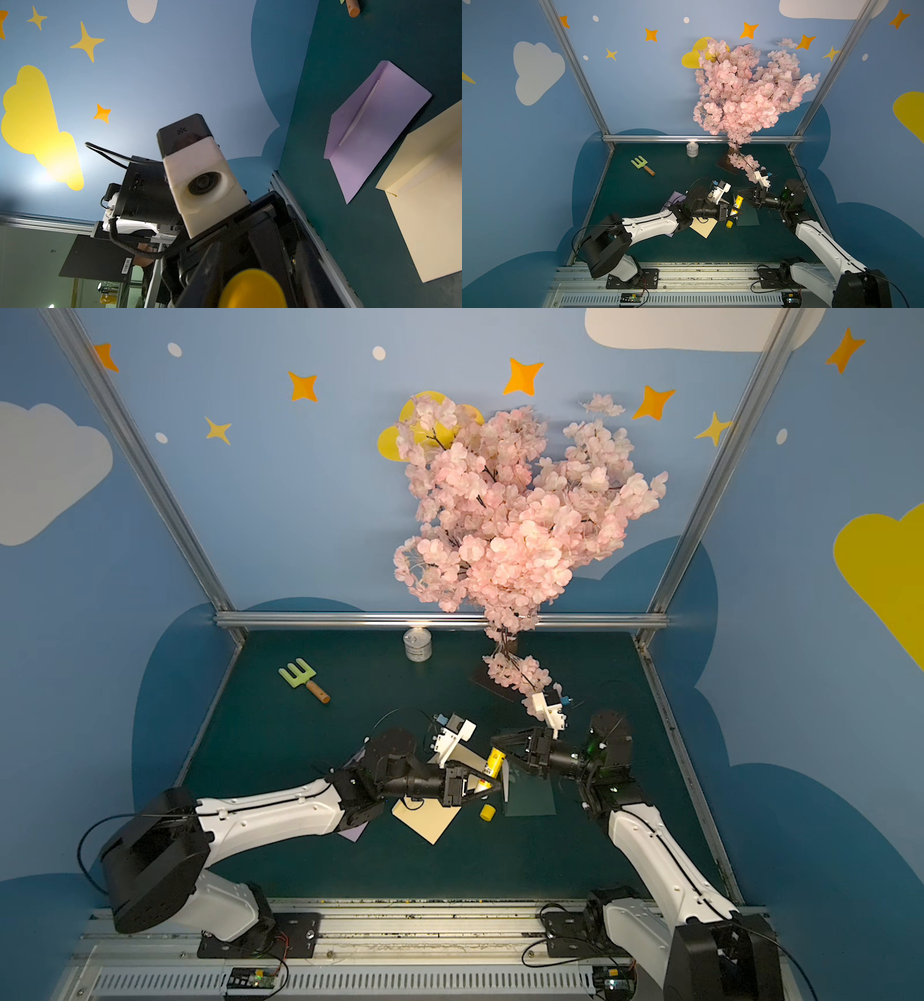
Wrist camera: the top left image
the purple envelope at (378, 125) width estimate (cm)	11
the purple envelope at (378, 125) length estimate (cm)	21
